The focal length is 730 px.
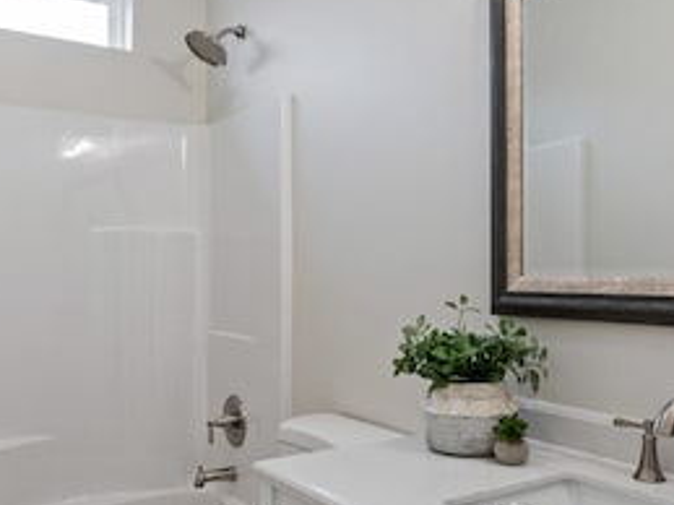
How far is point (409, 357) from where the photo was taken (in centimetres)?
148

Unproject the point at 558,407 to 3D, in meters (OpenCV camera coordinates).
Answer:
(0.43, 0.30, 1.39)

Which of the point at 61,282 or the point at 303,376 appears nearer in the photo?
the point at 303,376

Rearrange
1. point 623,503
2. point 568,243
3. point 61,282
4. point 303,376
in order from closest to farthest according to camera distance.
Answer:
point 623,503
point 568,243
point 303,376
point 61,282

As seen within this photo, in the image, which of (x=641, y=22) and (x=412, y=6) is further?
(x=412, y=6)

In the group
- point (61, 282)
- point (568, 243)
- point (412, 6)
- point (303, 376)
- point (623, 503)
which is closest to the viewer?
point (623, 503)

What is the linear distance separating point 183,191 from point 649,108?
2001 millimetres

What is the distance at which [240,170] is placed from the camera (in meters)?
2.66

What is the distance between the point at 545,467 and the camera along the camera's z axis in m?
1.29

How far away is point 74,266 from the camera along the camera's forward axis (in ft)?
8.94

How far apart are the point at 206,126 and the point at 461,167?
1557mm

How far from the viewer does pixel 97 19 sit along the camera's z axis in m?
2.94

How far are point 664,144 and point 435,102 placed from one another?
2.04 feet

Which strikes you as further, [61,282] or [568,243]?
[61,282]

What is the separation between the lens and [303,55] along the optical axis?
2315 millimetres

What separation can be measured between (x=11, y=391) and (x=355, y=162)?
1503 mm

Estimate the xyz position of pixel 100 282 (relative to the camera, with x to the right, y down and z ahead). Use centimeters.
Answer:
(-88, 12, 276)

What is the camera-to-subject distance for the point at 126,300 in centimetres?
280

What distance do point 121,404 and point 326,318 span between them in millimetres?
1038

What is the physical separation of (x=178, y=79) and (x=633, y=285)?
2.22 meters

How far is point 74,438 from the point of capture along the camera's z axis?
8.73 ft

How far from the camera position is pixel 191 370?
9.40 feet

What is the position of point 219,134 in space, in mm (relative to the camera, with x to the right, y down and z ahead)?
(-441, -447, 2841)
